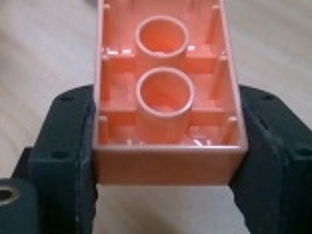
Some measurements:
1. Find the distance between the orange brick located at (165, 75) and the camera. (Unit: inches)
I'd say 3.6 inches.
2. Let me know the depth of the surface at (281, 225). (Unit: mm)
The camera is 75 millimetres from the surface at (281, 225).
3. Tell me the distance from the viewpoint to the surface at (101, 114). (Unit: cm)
Close to 9.1 centimetres.
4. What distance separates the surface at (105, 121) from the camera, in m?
It's 0.091 metres away.
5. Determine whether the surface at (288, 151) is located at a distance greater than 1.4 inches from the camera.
Yes.
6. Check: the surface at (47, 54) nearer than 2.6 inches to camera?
No.
